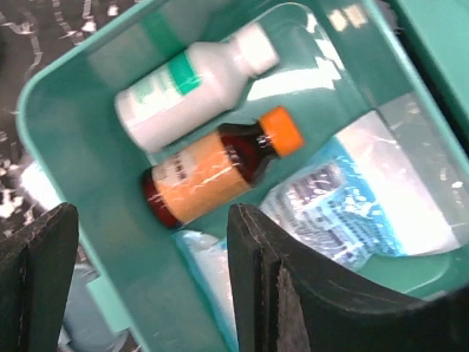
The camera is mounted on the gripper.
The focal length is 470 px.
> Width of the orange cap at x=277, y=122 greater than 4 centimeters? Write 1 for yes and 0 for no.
0
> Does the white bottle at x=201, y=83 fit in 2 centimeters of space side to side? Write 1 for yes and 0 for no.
0
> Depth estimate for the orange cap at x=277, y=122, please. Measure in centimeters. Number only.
27.0
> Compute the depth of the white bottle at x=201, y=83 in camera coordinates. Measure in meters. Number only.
0.269
